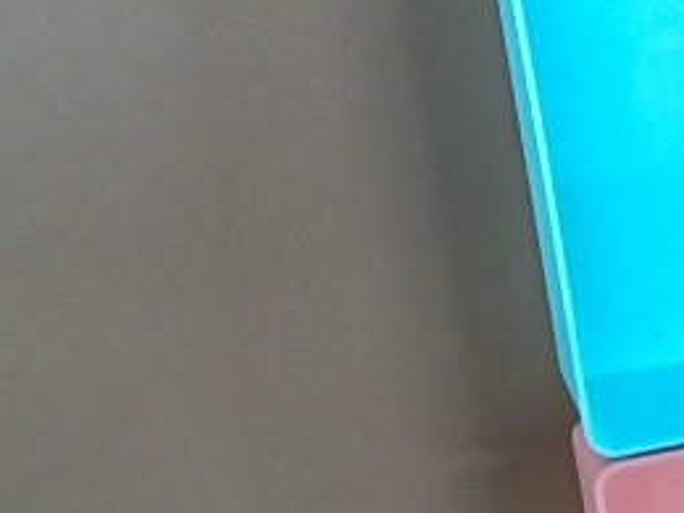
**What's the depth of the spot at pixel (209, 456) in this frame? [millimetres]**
approx. 618 mm

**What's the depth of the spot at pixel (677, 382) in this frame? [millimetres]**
approx. 578 mm

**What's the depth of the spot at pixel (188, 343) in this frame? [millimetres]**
approx. 607 mm

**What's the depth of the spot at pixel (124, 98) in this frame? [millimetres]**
approx. 585 mm

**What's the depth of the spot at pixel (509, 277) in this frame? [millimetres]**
approx. 601 mm

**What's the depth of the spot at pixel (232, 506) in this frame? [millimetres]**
approx. 623 mm

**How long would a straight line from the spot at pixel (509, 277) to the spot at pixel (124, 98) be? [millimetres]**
approx. 247 mm

